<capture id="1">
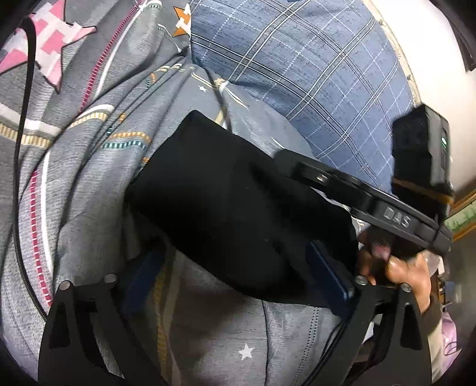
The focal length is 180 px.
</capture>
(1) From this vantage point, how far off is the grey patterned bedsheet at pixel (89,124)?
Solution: 9.8cm
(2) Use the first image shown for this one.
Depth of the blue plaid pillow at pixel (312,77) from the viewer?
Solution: 31.9cm
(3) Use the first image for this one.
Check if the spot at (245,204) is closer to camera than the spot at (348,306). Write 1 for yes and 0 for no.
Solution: 0
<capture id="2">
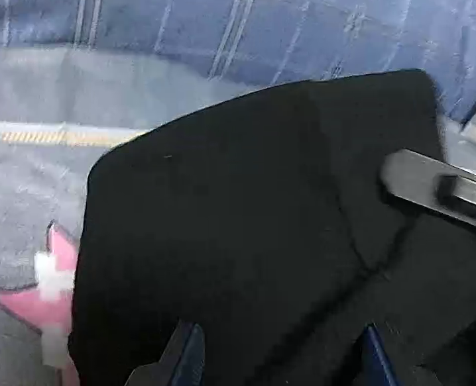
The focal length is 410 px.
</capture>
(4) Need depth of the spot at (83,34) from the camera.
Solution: 35.7cm
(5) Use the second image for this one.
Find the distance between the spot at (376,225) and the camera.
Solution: 14.9cm
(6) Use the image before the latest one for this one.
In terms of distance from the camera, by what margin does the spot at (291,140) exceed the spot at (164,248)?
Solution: 23.4cm
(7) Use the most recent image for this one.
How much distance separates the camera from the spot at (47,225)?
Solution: 20.3cm
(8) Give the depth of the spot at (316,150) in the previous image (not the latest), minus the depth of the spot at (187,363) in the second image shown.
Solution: 36.3cm
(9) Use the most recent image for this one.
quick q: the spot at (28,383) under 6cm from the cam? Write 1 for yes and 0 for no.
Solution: 0
